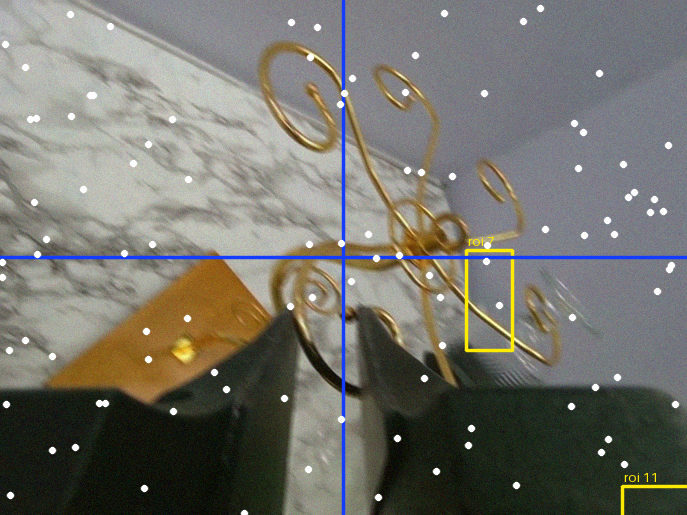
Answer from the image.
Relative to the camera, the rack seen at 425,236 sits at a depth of 9 in.
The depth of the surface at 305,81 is 27 in.
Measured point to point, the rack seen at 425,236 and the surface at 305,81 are 21 in apart.
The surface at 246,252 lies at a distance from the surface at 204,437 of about 20 in.
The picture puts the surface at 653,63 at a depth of 29 in.
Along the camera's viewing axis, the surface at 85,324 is 15 in out.
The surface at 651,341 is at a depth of 27 in.
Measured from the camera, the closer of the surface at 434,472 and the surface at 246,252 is the surface at 434,472.
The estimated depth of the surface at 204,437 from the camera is 2 in.
